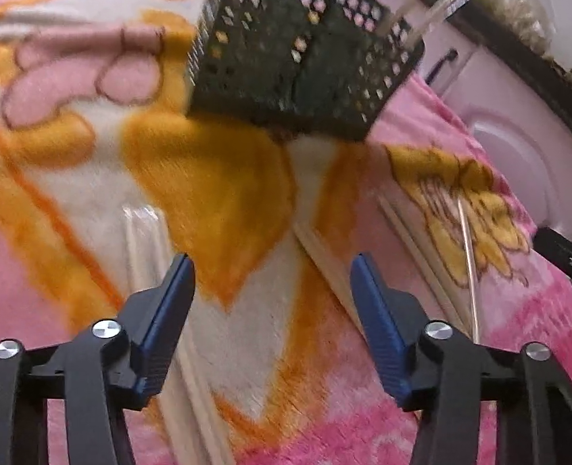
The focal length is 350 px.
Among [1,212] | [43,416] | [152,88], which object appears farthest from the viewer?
[152,88]

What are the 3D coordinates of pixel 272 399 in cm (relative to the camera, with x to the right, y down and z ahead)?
(-0.6, 8.3, 16.1)

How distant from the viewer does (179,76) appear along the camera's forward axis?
10.91 inches

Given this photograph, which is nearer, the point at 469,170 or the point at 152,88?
the point at 152,88

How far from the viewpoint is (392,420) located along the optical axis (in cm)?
17.7

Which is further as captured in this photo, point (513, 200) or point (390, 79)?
point (513, 200)

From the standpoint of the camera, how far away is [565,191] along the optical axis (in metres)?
0.423

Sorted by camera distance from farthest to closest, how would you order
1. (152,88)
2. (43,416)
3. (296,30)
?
(152,88)
(296,30)
(43,416)

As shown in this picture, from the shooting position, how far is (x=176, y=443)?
0.128 meters

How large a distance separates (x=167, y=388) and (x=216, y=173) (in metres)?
0.140

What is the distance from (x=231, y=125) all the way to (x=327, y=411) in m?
0.205

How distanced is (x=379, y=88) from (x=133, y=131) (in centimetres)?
20.4

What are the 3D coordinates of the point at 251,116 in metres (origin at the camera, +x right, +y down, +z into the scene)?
(-0.027, -0.092, 0.272)

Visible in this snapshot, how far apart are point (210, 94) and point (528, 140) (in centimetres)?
50.2

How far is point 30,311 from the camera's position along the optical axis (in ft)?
0.427

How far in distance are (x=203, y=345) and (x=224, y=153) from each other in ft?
0.442

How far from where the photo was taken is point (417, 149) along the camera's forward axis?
1.140 ft

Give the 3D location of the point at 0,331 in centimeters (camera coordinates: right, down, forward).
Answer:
(-12.6, 5.1, 11.7)

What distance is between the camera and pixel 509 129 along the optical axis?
48.7 cm

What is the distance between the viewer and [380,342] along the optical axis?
90 millimetres

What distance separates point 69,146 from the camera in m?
0.187

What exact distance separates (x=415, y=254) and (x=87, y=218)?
9.18 inches
